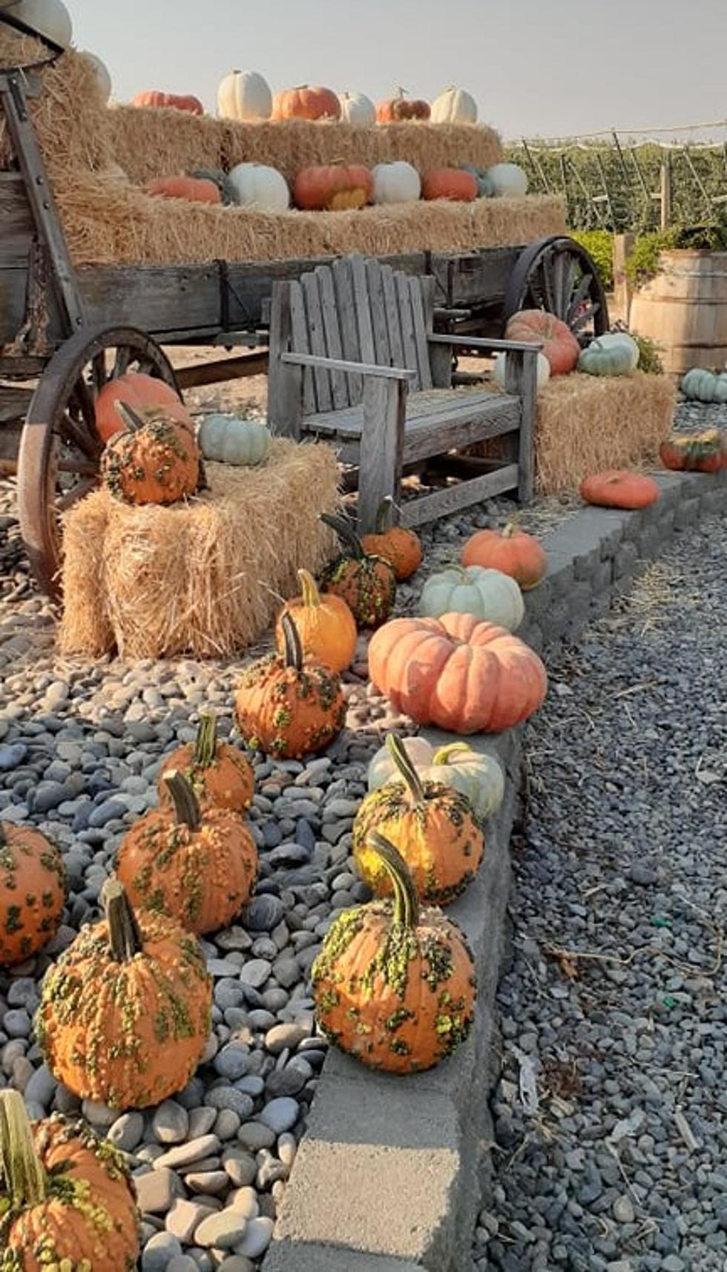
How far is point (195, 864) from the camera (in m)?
2.13
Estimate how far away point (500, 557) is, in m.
4.23
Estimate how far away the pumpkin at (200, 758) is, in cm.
243.9
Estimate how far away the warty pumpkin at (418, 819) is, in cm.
225.6
